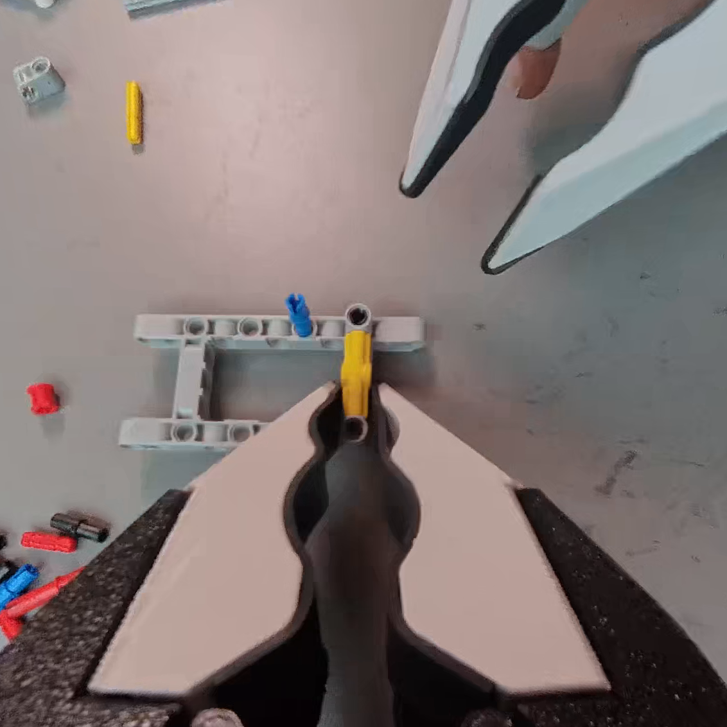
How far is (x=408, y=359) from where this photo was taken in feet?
0.531

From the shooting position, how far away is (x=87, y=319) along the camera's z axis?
175 mm

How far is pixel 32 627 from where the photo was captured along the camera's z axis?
0.065 meters

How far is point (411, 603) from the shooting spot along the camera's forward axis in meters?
0.070

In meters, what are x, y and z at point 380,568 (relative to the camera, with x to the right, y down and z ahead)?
(0.005, 0.060, 0.138)

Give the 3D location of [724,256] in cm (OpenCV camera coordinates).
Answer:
(11.2, -3.0, 16.7)

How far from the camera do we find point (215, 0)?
0.221 metres

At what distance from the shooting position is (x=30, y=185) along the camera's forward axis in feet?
0.643

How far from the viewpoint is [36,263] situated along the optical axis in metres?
0.184

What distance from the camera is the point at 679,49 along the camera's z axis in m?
0.112

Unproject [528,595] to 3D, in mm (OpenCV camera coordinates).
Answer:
(24, 35, 71)

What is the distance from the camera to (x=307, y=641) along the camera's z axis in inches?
2.61
